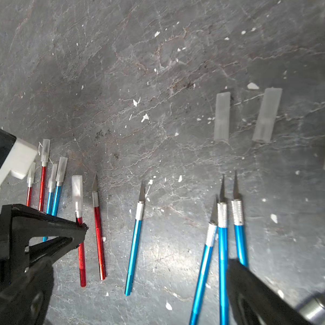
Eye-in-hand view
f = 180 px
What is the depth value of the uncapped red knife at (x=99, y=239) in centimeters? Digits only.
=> 25.9
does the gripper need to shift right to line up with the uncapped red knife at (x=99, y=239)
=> No
